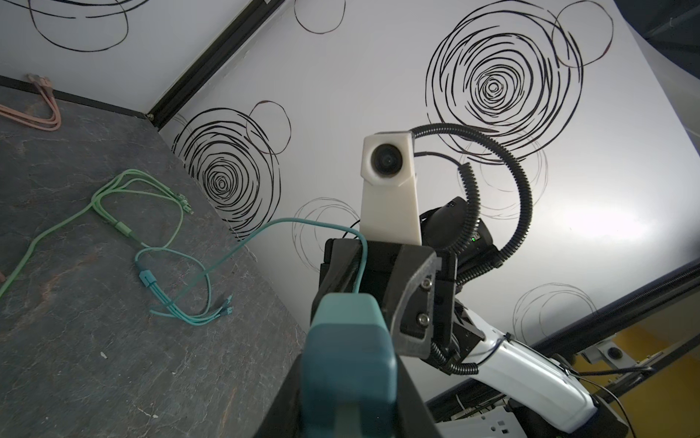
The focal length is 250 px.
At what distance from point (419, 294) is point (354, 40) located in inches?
23.50

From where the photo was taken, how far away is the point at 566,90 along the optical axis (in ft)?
1.780

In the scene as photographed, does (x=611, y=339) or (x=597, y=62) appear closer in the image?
(x=597, y=62)

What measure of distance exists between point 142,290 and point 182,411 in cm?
16.4

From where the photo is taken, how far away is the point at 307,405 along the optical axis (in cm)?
6.6

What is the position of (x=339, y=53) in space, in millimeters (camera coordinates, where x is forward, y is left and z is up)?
(583, 24, 360)

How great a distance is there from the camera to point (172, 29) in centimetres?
49.6

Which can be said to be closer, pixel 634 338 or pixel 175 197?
pixel 175 197

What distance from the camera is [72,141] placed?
393 millimetres

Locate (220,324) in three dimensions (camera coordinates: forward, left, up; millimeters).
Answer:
(433, 229, -175)

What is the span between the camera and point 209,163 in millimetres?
654

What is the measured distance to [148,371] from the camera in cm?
30.6

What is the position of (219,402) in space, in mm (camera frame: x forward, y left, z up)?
(356, 191, -251)

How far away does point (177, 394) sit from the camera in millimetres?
318

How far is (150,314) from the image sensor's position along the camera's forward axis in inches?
13.57

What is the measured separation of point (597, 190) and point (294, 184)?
707mm

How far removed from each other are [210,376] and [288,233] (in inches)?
13.64

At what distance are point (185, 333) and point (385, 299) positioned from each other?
0.386 meters

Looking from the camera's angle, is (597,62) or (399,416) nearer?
(399,416)

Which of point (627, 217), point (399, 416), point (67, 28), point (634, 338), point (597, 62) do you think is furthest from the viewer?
point (634, 338)

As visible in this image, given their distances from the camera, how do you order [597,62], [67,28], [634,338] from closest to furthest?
[67,28], [597,62], [634,338]

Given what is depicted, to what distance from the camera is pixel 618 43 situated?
0.520m

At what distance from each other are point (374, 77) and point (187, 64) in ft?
1.440
